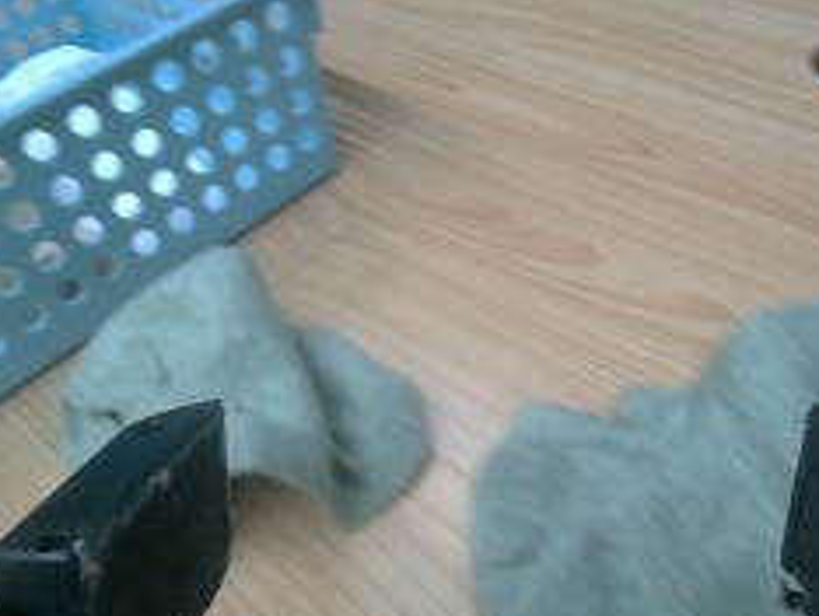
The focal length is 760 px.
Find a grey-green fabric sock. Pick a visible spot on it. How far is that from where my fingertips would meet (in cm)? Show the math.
Where the fingertips would meet: at (493, 460), depth ≈ 11.2 cm
Grey-green fabric sock: at (327, 432), depth ≈ 19.7 cm
Forward = object depth − fingertip depth = 19.7 − 11.2 = 8.5 cm
Right of the fingertips ≈ -3.6 cm
Down from the fingertips ≈ -0.2 cm
Distance = √(forward² + right² + down²) = √(8.5² + (-3.6)² + (-0.2)²) = 9.2 cm
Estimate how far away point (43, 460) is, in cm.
23.6
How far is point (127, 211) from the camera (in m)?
0.253
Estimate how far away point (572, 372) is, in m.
0.233
